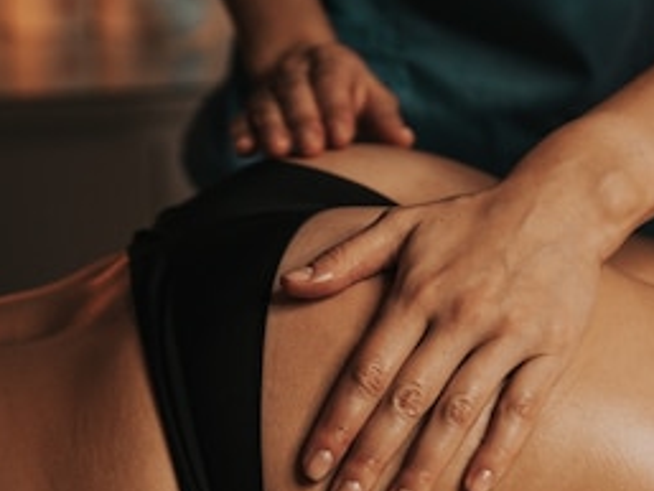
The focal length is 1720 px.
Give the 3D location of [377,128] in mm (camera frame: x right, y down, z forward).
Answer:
(40, -91, 1335)

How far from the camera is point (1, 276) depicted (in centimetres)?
248

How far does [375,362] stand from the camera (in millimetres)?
955

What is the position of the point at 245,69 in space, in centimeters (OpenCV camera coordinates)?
(-7, -16, 160)

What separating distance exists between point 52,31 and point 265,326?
1855 millimetres

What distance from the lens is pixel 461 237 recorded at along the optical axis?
100 centimetres

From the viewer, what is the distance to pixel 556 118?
59.1 inches

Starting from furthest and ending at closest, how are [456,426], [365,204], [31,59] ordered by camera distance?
[31,59]
[365,204]
[456,426]

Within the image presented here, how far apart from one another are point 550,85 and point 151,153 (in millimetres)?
1031

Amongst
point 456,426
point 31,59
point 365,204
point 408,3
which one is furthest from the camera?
point 31,59

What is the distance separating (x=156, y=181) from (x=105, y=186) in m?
0.07

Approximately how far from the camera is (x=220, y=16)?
286 centimetres

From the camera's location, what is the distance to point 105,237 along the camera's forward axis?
245 cm

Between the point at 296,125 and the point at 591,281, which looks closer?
the point at 591,281

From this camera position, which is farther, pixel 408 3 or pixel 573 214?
pixel 408 3

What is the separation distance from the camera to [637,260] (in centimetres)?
128

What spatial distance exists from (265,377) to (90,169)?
58.1 inches

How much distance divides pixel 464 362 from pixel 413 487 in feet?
0.25

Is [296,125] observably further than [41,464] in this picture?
Yes

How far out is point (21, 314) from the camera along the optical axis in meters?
1.19

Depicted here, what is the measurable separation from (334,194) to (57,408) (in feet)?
0.78

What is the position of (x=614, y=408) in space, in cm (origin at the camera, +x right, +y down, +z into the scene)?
(16, 9, 96)

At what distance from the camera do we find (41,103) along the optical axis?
2372 millimetres
